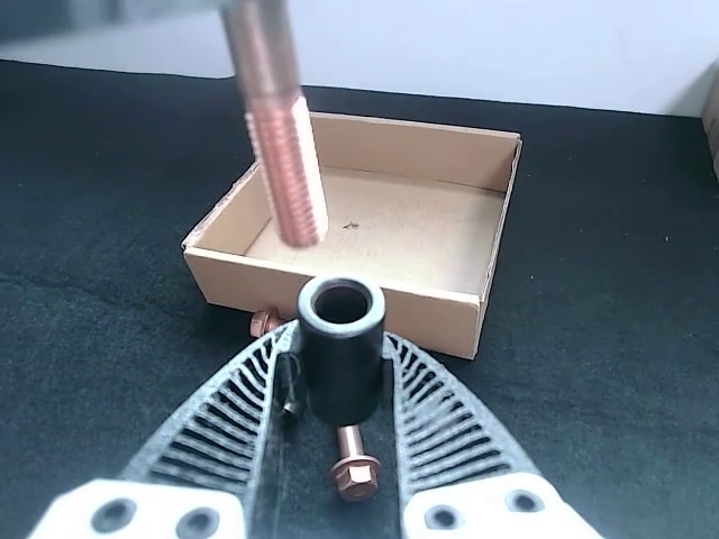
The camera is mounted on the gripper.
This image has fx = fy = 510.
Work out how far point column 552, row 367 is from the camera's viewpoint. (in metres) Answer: Somewhere near 0.248 m.
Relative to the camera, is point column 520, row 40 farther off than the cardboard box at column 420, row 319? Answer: Yes.
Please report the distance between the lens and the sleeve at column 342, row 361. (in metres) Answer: Depth: 0.114 m.
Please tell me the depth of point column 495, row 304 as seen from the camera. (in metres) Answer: It's roughly 0.281 m from the lens.
